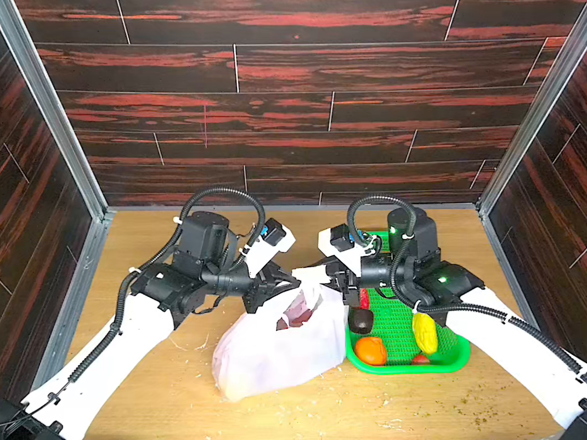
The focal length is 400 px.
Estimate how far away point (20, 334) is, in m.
0.885
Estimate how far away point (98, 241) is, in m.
1.179
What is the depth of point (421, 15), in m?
0.820
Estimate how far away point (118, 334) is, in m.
0.480
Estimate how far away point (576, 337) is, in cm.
89.5
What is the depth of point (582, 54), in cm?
86.6
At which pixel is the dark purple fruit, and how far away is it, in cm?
(360, 321), 92.6 cm
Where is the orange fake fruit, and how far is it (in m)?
(371, 350), 0.867 m
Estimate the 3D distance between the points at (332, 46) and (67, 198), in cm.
79.6
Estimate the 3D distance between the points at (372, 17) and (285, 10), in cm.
17.6
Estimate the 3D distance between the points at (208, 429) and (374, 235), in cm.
54.1
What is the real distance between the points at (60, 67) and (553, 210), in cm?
118.5
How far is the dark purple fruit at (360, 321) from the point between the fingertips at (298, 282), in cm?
29.4
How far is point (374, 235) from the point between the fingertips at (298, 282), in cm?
16.7
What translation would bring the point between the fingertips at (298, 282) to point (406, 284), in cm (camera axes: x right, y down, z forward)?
15.2, -0.7, -10.7
